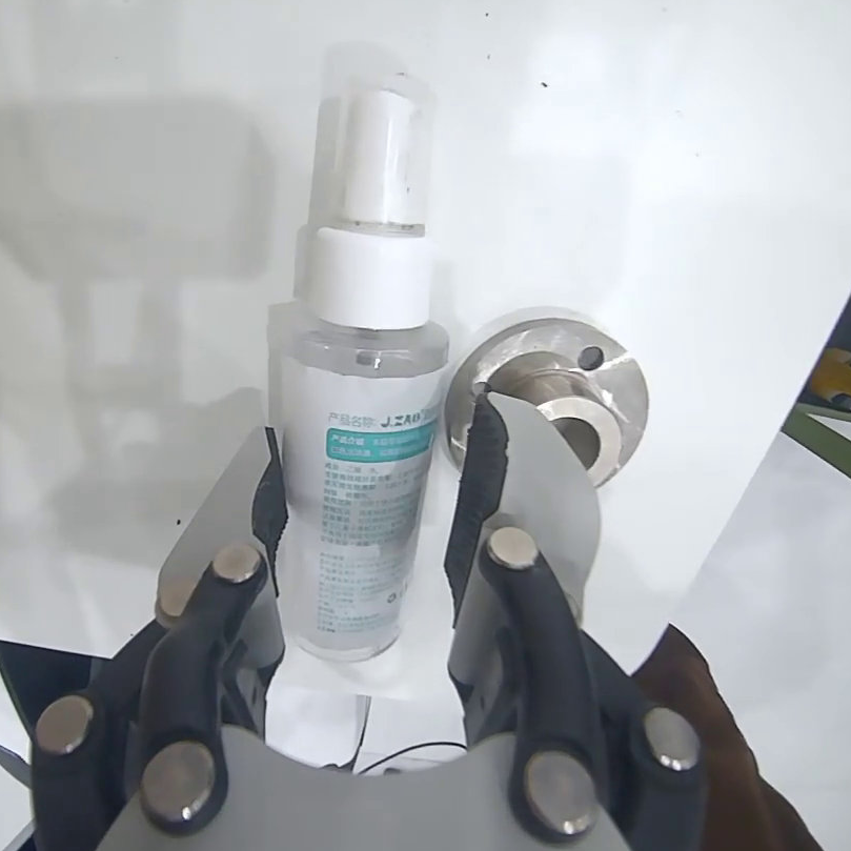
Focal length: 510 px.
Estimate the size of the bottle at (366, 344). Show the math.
Physical size ≈ 13.7 cm
Endpoints: (330, 658), (396, 89)
Size in pixels = √((396 − 330)² + (658 − 89)²) = 573 px
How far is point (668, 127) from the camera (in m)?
0.110
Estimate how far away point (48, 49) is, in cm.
10.8
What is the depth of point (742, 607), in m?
0.993
